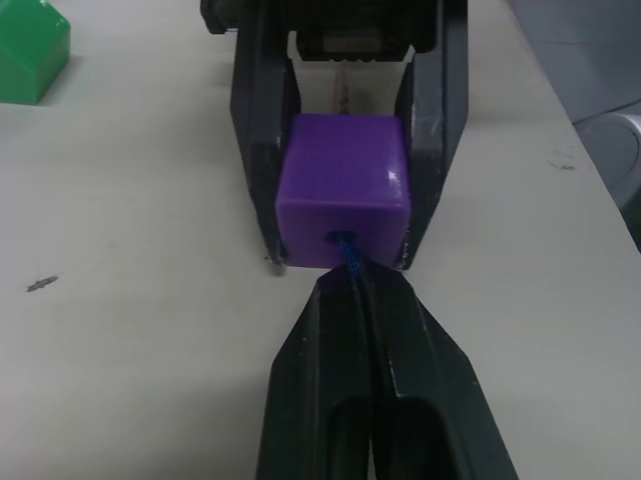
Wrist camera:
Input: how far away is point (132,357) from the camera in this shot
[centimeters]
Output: roughly 10.0 centimeters
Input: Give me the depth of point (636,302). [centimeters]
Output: roughly 10.6 centimeters
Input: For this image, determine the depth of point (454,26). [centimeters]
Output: roughly 9.5 centimeters
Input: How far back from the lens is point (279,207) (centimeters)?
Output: roughly 8.8 centimeters
